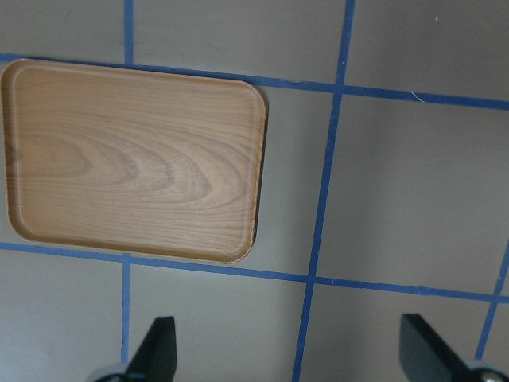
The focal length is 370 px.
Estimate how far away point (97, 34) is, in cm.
42.0
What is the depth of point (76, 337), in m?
0.517
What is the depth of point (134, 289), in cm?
49.6
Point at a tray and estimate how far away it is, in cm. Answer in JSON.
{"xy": [135, 161], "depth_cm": 45.3}
